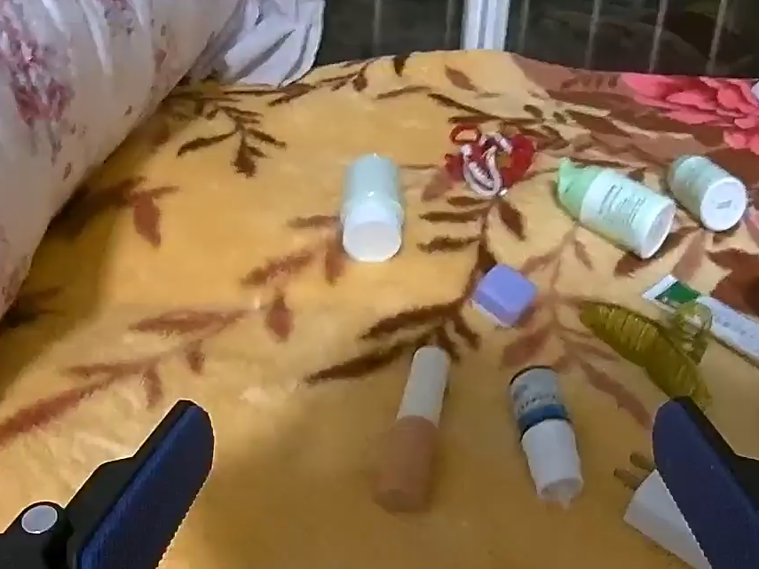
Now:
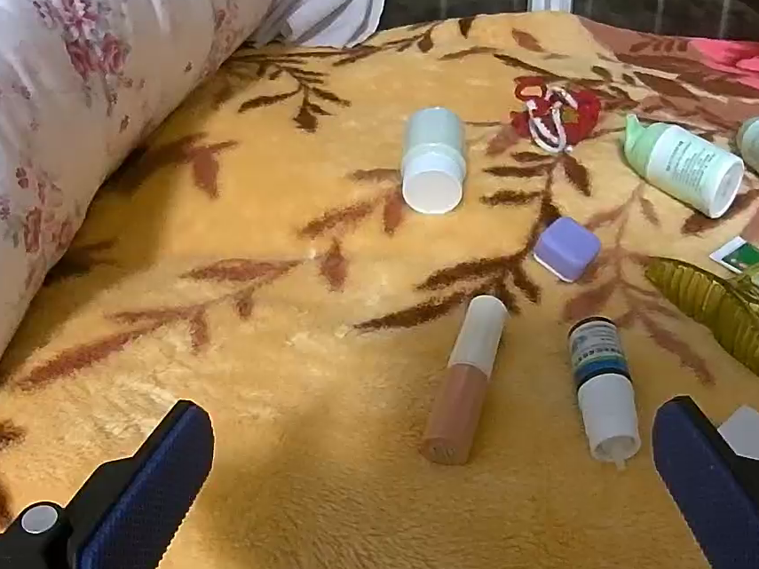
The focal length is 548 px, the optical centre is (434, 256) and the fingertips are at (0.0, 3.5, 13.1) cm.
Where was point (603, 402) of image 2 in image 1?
[546, 447]
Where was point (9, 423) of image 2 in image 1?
out of view
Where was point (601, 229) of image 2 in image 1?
[536, 273]
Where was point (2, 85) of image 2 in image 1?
out of view
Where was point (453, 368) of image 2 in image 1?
[403, 419]
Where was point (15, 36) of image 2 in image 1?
out of view
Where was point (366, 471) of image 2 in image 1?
[326, 522]
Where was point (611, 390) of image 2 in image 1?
[553, 435]
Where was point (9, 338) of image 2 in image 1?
out of view
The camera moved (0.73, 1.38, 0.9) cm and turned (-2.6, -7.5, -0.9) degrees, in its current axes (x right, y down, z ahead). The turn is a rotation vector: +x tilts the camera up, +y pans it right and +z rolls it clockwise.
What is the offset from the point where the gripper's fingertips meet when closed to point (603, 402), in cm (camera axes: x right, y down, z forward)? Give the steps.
Match in image 1: (546, 447)
Lens distortion: too large to triangulate
Depth ≈ 19.2 cm
Right of the camera ≈ 6.3 cm
Down from the camera ≈ 5.4 cm
Offset = (right, down, depth) - fingertips = (6.3, 5.4, 19.2) - (0.0, 3.5, 13.1) = (6.3, 1.9, 6.1) cm
Between the fingers? no
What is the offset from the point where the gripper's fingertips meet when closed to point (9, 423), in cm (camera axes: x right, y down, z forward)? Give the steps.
Match in image 1: out of view, so can't triangulate
Depth ≈ 17.0 cm
Right of the camera ≈ -17.9 cm
Down from the camera ≈ 7.0 cm
Offset = (right, down, depth) - fingertips = (-17.9, 7.0, 17.0) - (0.0, 3.5, 13.1) = (-17.9, 3.5, 3.9) cm
Between the fingers? no
